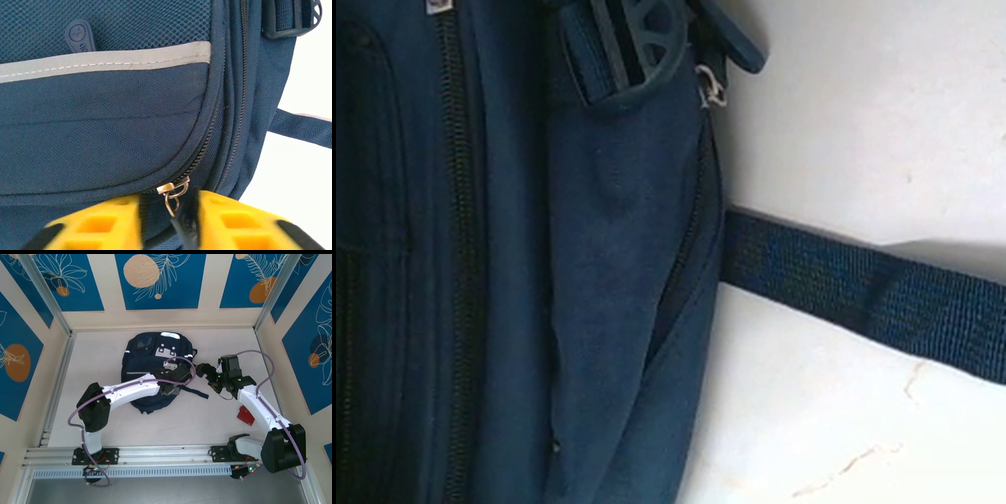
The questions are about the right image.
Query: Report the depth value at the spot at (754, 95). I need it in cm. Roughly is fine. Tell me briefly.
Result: Measured from the camera, the spot at (754, 95) is 24 cm away.
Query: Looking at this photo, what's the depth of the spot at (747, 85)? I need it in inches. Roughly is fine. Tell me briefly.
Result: The spot at (747, 85) appears at a camera distance of 10 in.
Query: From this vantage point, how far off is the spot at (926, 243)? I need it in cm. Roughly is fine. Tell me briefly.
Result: The z-distance from the camera to the spot at (926, 243) is 22 cm.
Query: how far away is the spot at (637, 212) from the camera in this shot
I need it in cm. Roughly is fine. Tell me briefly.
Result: The spot at (637, 212) is at a depth of 21 cm.
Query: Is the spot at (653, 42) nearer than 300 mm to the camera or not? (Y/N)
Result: Y.
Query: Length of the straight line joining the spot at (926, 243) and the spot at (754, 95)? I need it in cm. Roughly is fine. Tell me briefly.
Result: The distance separating the spot at (926, 243) and the spot at (754, 95) is roughly 7 cm.
